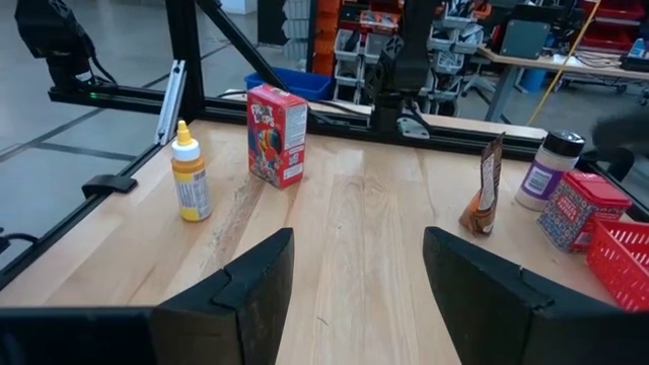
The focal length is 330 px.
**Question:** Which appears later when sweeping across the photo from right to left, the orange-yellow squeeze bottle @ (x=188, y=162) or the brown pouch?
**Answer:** the orange-yellow squeeze bottle

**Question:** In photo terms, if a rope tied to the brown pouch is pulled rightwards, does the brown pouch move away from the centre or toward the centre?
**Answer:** away from the centre

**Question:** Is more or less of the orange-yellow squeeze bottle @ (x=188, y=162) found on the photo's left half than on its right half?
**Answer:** more

